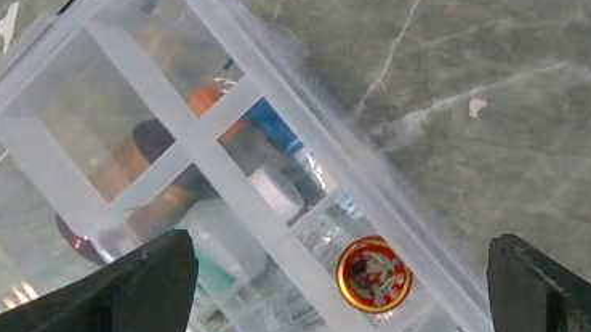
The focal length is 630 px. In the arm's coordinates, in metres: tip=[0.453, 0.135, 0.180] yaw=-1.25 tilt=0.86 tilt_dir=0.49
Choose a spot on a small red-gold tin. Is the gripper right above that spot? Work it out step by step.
Small red-gold tin: at (372, 275)
Going straight down, the gripper lands at: (382, 217)
Offset right in the picture ~ -0.006 m
Offset up in the picture ~ -0.021 m
Picture right, in the arm's axes = (cos(yaw), sin(yaw)) = (cos(-1.25), sin(-1.25)) = (0.315, -0.949)
Picture up, in the arm's axes = (-sin(yaw), cos(yaw)) = (0.949, 0.315)
Move = offset right * picture right + offset up * picture up = -0.006 * (0.315, -0.949) + (-0.021) * (0.949, 0.315) = (-0.022, -0.001) m
Goal = tip + move = (0.453, 0.135) + (-0.022, -0.001) = (0.431, 0.134) m
Length of the move = sqrt((-0.022)**2 + (-0.001)**2) = 0.022 m
Lined up (within 0.02 m)? 0.022 >= 0.02, so no
